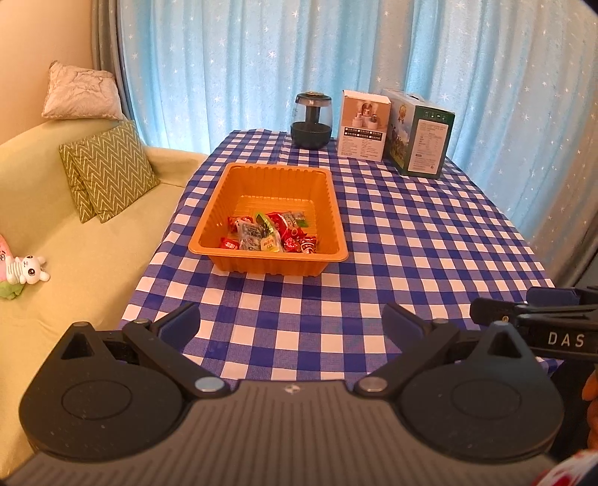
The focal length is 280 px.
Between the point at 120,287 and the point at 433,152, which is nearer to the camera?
the point at 433,152

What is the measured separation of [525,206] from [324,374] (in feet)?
4.029

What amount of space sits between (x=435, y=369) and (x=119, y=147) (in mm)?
1364

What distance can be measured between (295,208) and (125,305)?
0.670 metres

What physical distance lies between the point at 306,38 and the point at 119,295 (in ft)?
3.683

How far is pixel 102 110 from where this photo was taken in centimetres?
100.8

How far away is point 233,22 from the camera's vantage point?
870 mm

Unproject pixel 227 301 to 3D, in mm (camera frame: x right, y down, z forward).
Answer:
(-89, 90, 375)

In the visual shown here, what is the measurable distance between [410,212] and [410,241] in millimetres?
109

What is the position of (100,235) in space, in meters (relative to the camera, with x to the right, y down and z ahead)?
(-0.779, -0.004, 0.946)

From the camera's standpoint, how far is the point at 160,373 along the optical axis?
6.5 cm

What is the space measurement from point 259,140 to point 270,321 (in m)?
0.656

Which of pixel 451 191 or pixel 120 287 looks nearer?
pixel 451 191

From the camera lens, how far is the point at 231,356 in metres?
0.309

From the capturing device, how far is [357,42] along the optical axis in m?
0.856

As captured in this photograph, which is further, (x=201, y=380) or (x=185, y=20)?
(x=185, y=20)

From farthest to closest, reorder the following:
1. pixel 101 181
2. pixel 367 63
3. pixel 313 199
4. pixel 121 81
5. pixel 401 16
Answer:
pixel 121 81 > pixel 101 181 > pixel 367 63 > pixel 401 16 > pixel 313 199

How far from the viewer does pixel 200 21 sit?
898 millimetres

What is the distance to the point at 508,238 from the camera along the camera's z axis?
52.4 centimetres

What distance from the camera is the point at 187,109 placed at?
1.208 meters

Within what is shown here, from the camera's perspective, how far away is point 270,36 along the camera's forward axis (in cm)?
88.2

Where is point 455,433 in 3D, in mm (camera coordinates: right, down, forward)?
(33, 39, 38)

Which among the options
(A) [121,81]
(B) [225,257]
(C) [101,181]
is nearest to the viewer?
(B) [225,257]
